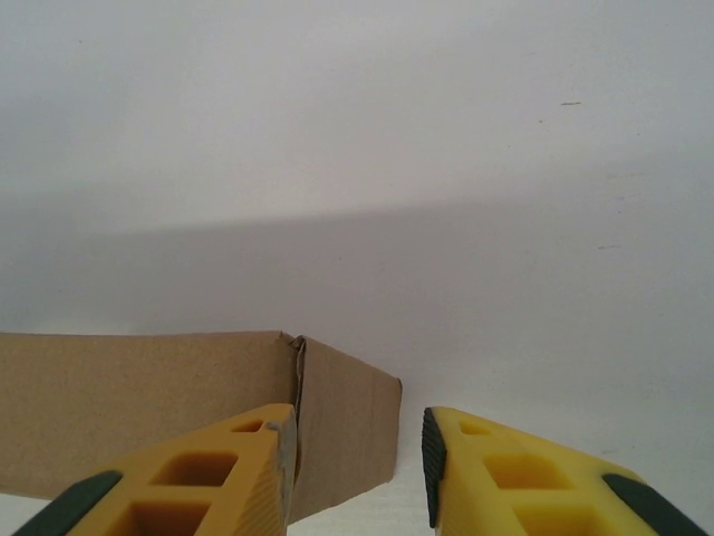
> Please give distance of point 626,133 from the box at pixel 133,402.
Approx. 21.7 centimeters.
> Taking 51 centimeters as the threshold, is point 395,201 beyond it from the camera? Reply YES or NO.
NO.
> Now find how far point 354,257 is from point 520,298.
Approx. 7.9 centimeters.
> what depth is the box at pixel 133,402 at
Approx. 11.8 centimeters.
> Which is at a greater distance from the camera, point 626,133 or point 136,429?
Point 626,133.
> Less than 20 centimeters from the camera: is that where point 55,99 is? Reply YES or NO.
NO.
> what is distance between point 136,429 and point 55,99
Approx. 32.4 centimeters.
